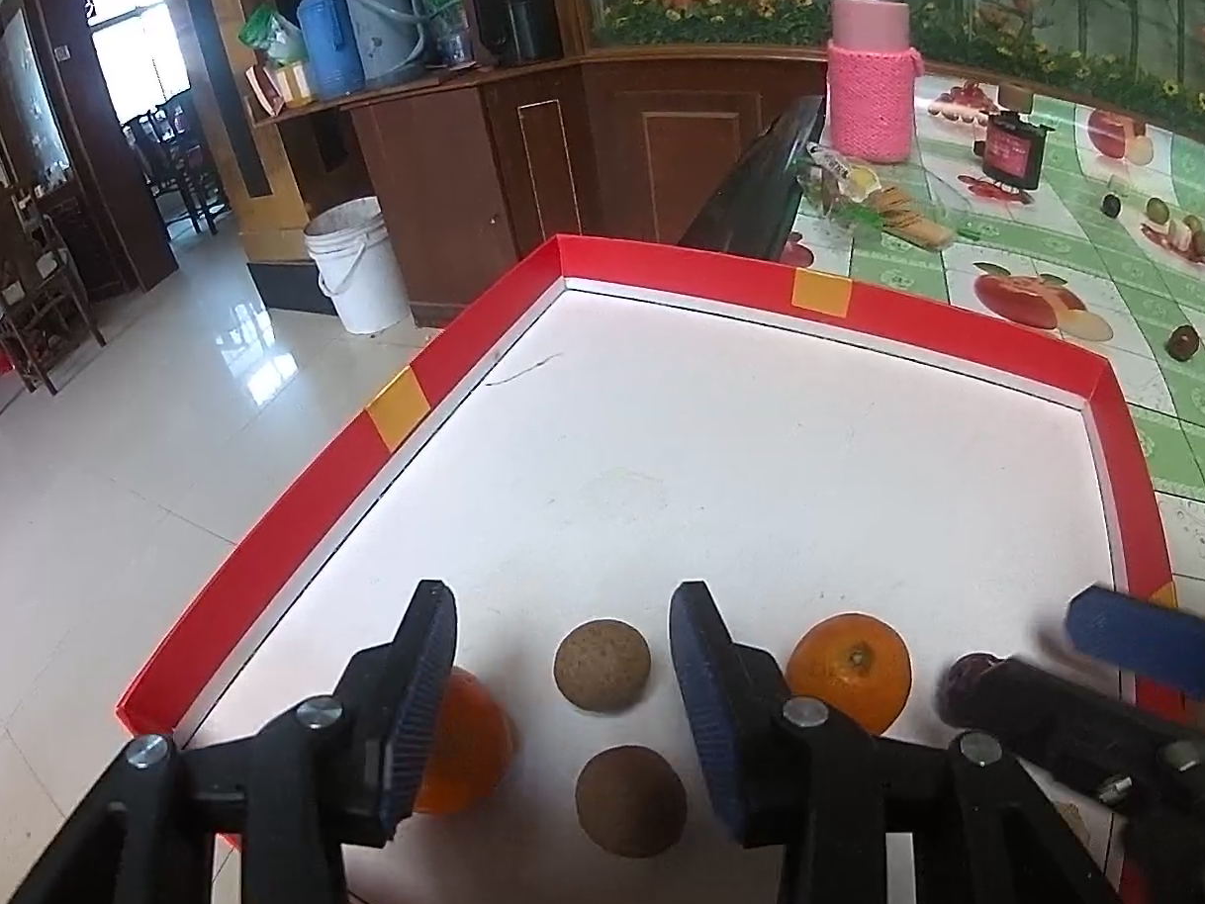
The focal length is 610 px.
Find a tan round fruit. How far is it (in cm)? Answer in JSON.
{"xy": [601, 666], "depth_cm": 13.1}
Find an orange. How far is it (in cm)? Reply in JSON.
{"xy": [470, 744], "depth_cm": 11.3}
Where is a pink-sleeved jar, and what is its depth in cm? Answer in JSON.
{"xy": [870, 66], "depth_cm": 37.4}
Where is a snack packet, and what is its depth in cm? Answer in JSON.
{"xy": [877, 204], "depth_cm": 32.7}
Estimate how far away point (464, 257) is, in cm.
158.2
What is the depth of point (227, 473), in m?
1.45
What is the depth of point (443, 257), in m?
1.61
